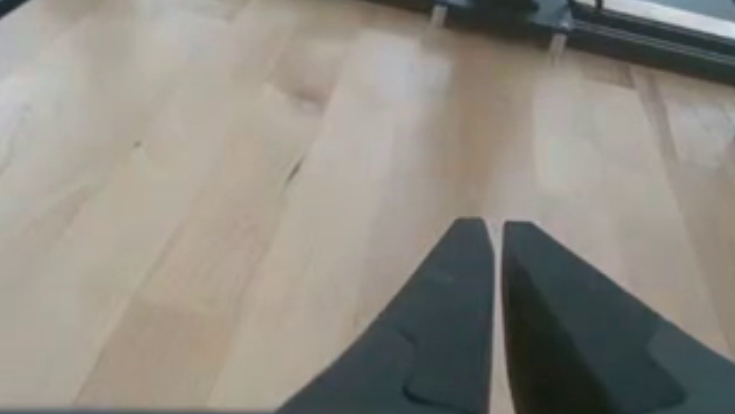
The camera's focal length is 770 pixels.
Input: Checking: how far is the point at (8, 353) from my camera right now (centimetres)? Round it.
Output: 31 cm.
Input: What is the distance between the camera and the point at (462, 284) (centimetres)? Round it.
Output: 9 cm.
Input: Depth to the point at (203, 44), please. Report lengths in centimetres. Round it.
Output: 55 cm.
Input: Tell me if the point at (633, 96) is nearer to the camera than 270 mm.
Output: No.
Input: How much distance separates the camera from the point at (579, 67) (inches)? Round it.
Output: 25 in.
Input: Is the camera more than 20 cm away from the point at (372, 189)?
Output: Yes.
